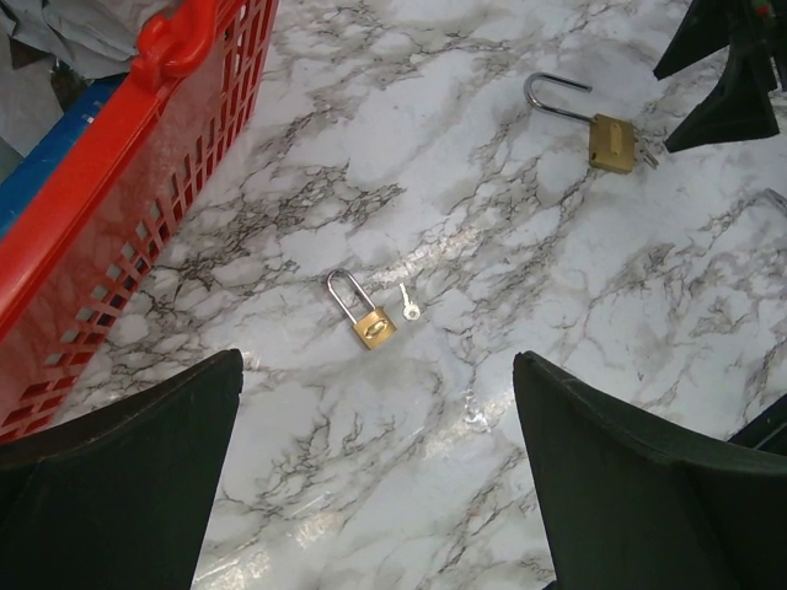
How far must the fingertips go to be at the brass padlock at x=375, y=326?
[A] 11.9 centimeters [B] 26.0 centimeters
[B]
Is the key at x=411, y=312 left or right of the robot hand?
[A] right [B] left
[A]
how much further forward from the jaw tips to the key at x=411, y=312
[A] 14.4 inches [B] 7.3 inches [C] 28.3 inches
[B]
